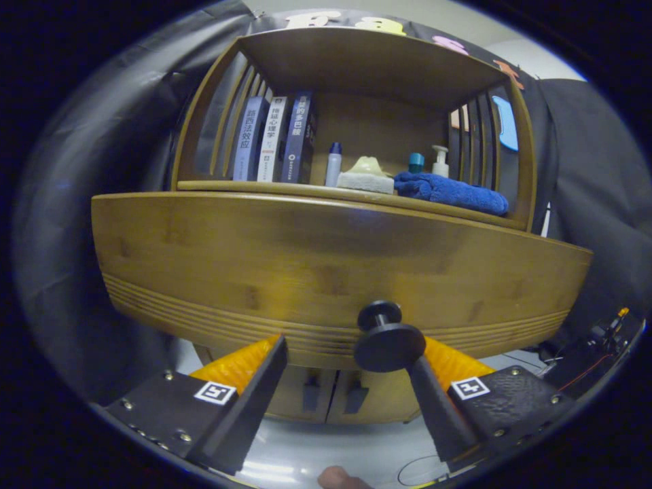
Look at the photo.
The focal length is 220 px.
**Question:** Taking 38 centimetres as the threshold, is the worktop at [243, 185] beyond it from the camera? Reply YES or NO.
**Answer:** NO

**Question:** I'd like the distance from the camera to point [218, 137]. Roughly is fine.
**Answer:** roughly 33 centimetres

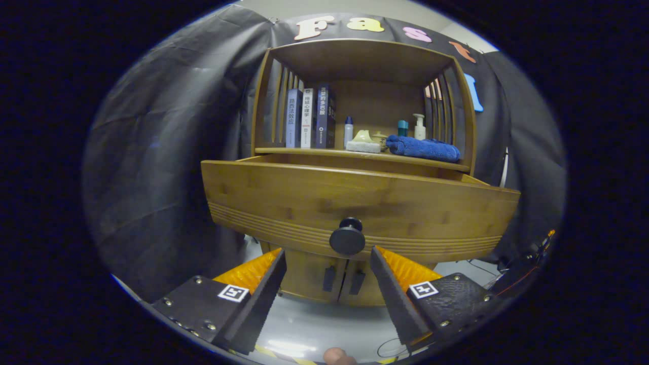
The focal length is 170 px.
**Question:** Taking 50 centimetres as the threshold, is the pale sponge-like block at [363, 144] beyond it from the camera? Reply YES or NO.
**Answer:** NO

**Question:** I'd like the distance from the camera to the small bottle at [348, 131]. Roughly is fine.
**Answer:** roughly 57 centimetres

